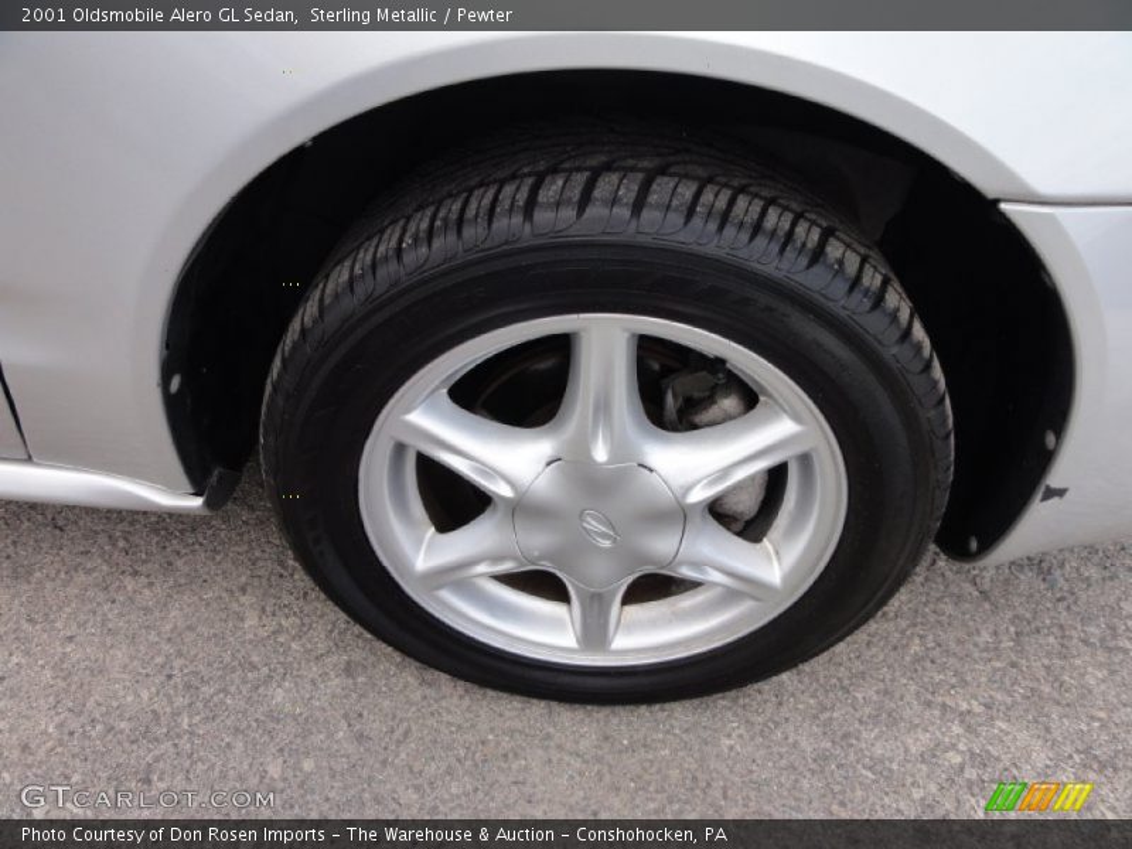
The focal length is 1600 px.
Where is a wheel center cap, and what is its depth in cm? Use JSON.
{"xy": [599, 522], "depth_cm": 150.7}
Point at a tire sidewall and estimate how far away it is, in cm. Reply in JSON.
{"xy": [604, 286], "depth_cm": 134.6}
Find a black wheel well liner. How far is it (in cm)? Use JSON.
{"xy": [798, 135], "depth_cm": 147.1}
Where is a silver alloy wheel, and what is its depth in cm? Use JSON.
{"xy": [600, 501], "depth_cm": 149.5}
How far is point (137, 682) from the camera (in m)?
1.650
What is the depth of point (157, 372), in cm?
143.4
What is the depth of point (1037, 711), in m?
1.645
